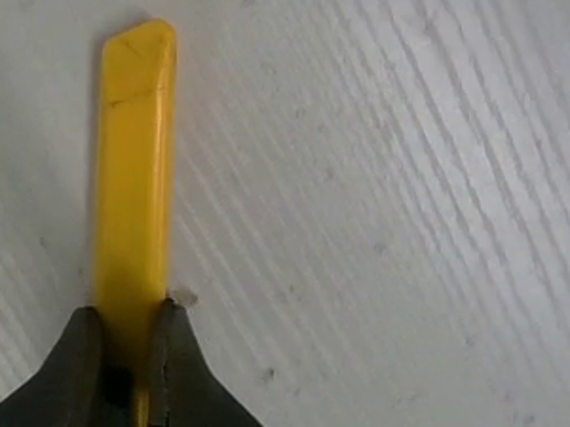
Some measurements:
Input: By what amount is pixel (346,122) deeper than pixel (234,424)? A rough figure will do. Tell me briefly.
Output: Roughly 6 cm farther from the camera.
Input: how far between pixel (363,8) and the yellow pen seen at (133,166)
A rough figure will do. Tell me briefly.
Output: It's about 5 cm.
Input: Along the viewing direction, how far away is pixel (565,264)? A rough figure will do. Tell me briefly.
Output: It's 16 cm away.
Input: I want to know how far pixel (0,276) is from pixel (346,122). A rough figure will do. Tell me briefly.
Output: approx 7 cm
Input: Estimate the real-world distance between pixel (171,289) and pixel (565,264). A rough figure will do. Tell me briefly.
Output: It's about 8 cm.
